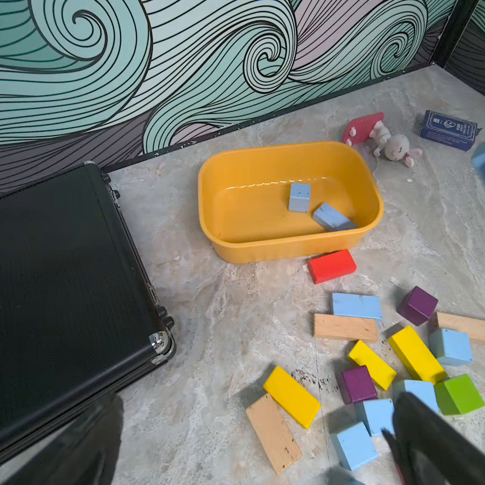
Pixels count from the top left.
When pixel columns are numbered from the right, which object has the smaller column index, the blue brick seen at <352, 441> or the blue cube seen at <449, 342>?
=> the blue cube
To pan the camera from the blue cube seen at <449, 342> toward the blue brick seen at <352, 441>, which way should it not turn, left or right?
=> right
